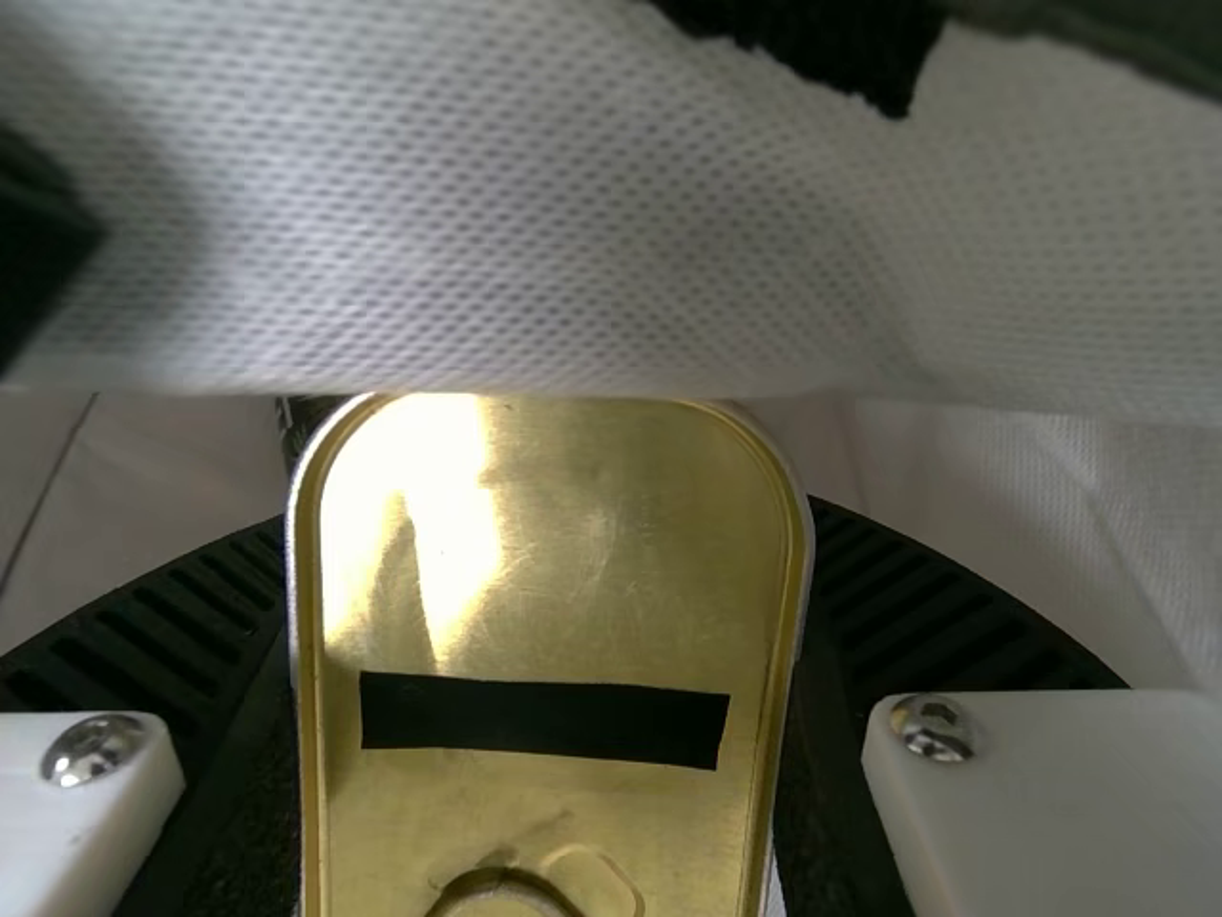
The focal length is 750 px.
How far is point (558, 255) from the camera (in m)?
0.061
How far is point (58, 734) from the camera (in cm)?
6.2
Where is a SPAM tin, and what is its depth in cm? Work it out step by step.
Pixel: (556, 595)
Edges: (293, 655), (793, 655)
Span in the image = 793 - 293 = 500 px
True span ~ 5.5 cm
Depth = focal length * true span / span in the image = 750 * 5.5 / 500 = 8.2 cm
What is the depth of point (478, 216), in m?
0.060
